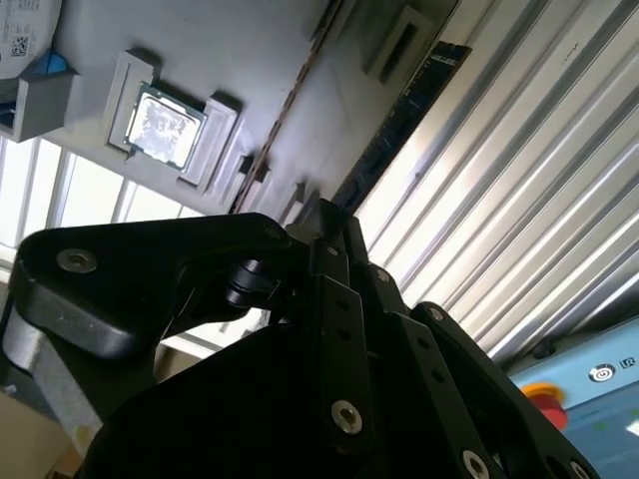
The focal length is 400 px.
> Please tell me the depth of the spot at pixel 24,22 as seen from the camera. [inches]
The camera is 6.9 in from the spot at pixel 24,22.
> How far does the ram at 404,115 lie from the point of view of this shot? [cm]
15.1 cm, roughly.
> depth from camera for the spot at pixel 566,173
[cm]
Close to 24.2 cm.
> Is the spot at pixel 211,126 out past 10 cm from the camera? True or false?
true
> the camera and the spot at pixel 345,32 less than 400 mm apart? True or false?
true
